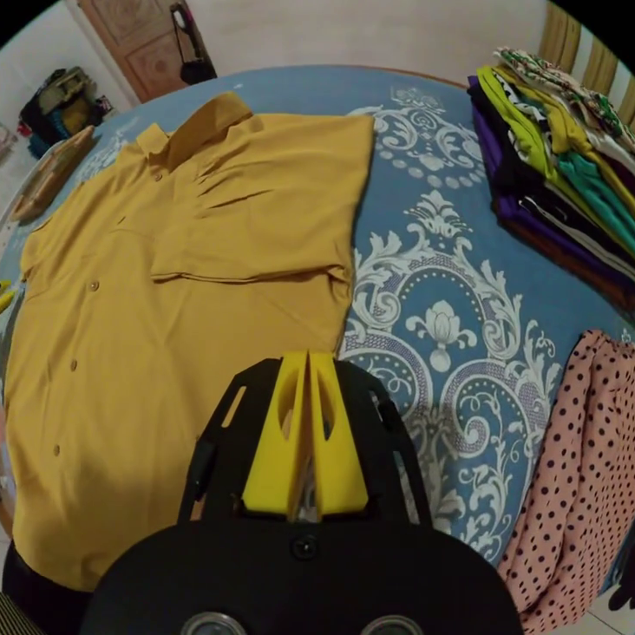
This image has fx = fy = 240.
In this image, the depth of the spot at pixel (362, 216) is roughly 31.1 centimeters.
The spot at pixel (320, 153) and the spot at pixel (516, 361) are 38.4 centimeters apart.
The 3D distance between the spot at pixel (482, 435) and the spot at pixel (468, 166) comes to 43.0 centimeters.
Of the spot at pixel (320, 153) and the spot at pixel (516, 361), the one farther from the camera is the spot at pixel (320, 153).
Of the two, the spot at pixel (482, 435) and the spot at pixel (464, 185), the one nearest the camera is the spot at pixel (482, 435).
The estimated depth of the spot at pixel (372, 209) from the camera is 31.5 centimeters.
